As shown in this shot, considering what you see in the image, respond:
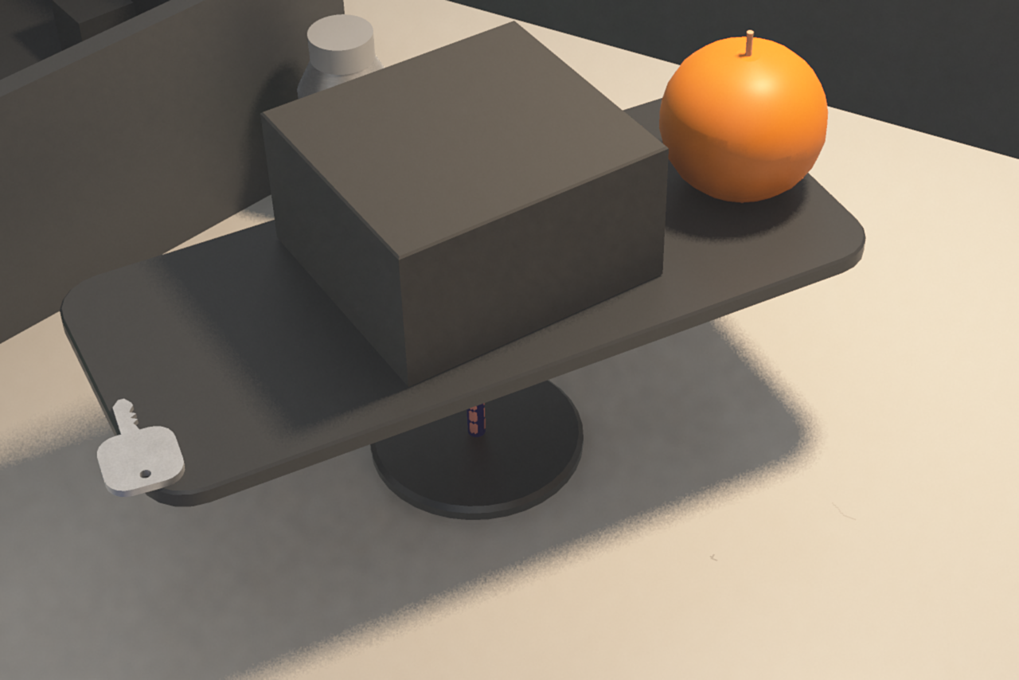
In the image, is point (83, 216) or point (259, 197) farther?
point (259, 197)

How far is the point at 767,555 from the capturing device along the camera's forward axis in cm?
72.5

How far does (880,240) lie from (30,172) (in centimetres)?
39.1

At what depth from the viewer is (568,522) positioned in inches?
29.12

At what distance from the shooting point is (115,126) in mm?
812

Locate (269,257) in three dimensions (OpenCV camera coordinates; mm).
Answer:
(-93, -32, 714)

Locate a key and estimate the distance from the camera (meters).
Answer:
(138,456), 0.631 meters

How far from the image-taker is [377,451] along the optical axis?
0.760m

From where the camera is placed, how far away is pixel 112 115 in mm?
808

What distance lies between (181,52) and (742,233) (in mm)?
271

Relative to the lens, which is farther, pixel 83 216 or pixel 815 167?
pixel 815 167

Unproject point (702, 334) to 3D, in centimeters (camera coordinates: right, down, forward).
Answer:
(8.6, -0.2, 82.2)

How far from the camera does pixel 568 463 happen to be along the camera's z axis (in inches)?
29.66

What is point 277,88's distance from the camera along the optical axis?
0.872 metres

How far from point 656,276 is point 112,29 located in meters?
0.271

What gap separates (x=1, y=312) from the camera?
818 mm

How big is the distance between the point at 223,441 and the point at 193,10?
252 millimetres
